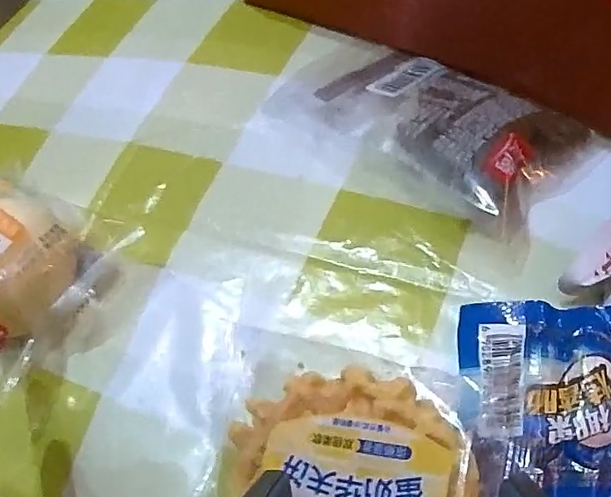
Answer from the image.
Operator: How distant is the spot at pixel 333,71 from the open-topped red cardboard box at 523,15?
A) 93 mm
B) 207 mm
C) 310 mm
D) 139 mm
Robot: A
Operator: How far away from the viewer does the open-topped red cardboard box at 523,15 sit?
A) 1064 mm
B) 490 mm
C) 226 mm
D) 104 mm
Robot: C
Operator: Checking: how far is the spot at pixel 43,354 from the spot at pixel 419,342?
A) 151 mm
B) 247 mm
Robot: A
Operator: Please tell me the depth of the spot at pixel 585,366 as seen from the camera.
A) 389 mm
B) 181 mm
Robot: B
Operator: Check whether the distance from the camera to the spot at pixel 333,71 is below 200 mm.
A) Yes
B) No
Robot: B
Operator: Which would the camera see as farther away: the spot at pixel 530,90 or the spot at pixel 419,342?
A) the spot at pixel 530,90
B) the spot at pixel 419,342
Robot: A
